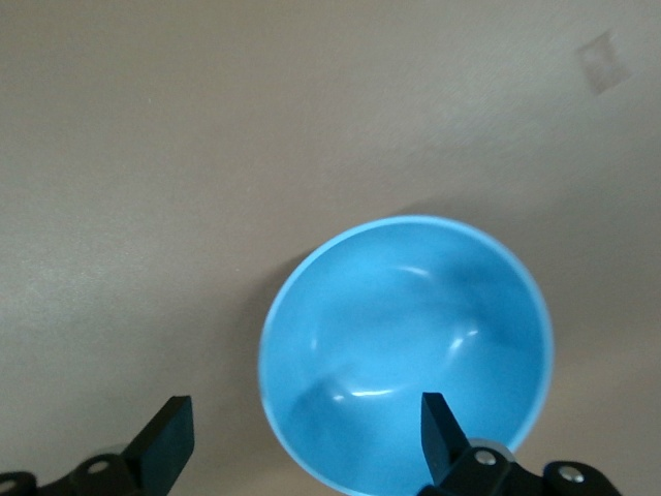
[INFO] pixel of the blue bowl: 405,351
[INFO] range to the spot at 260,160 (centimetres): 22.0
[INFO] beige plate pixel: not found
